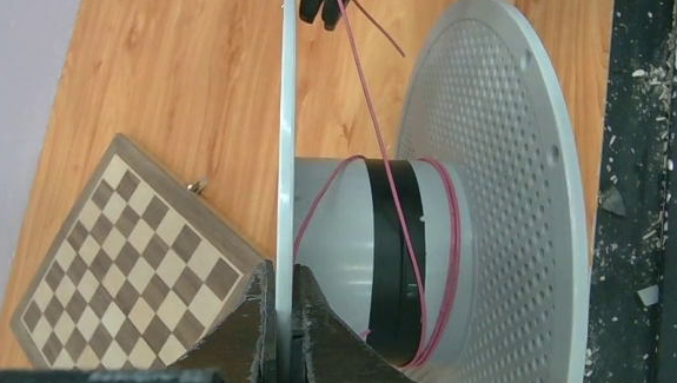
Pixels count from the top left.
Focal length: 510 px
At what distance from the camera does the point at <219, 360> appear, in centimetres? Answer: 7.7 cm
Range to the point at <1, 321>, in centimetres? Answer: 64.8 cm
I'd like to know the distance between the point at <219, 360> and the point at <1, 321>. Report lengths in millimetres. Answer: 739 mm
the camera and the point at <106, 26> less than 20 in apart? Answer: no
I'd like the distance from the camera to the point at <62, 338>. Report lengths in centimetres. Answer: 54.4 cm
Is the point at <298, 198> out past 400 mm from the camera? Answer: no
